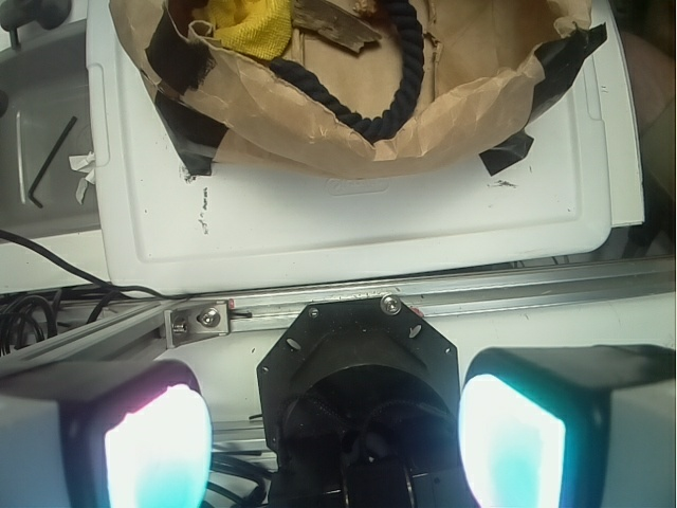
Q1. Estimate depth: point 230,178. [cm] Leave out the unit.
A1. 26.9

